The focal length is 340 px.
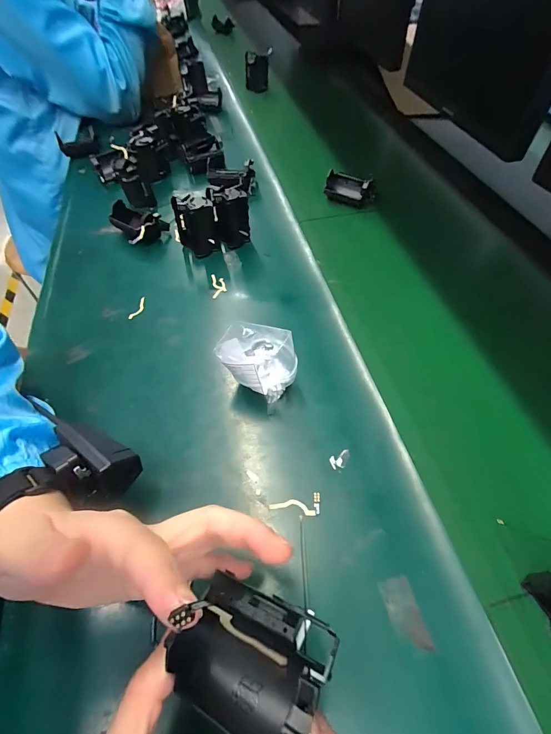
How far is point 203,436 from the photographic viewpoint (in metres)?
0.320

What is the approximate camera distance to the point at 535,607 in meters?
0.245

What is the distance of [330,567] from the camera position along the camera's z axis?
256 millimetres

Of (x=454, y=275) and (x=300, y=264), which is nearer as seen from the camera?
(x=300, y=264)

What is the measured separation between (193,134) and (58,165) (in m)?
0.376

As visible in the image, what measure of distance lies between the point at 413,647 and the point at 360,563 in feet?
0.187

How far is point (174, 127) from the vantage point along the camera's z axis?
0.636 metres

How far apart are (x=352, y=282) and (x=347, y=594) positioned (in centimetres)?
33.7

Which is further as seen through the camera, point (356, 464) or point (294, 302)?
point (294, 302)

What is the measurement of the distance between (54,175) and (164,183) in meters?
0.379

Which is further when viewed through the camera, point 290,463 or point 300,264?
point 300,264

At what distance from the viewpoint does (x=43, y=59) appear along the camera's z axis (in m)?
0.667

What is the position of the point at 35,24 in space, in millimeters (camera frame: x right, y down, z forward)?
(-438, -626, 625)

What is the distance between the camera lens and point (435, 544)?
256 millimetres

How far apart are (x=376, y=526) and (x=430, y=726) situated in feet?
0.370

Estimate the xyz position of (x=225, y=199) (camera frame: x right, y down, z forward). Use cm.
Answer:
(-6.4, -21.7, 44.3)

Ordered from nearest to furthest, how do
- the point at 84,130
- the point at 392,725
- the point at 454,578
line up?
the point at 392,725, the point at 454,578, the point at 84,130

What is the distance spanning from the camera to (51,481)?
223 millimetres

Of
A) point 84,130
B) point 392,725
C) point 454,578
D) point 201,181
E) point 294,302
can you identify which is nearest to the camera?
point 392,725

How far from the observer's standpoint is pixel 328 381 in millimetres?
340

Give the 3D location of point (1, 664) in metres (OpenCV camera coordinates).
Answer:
(-0.182, 0.198, 0.228)

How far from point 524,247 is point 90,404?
0.659 m

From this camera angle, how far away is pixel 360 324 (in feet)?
1.317
